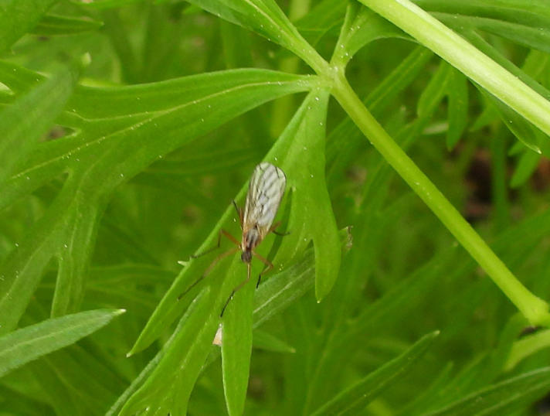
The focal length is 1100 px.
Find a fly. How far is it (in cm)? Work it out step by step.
Pixel: (252, 222)
Endpoints: (221, 315), (278, 168)
Apparent size = √((278 − 221)² + (315 − 168)²) = 158 px
True size ≈ 1.2 cm
Distance = focal length × true size / apparent size = 1100 × 1.2 / 158 = 8.4 cm
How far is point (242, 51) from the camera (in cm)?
10.9
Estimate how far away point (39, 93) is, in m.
0.072
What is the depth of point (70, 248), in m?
0.081
